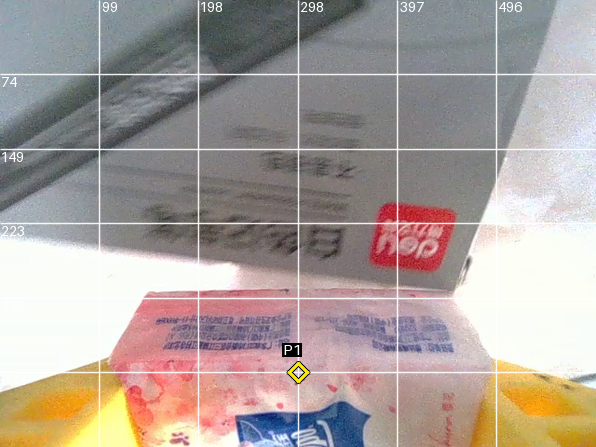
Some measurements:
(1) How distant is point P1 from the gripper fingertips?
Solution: approximately 26 millimetres
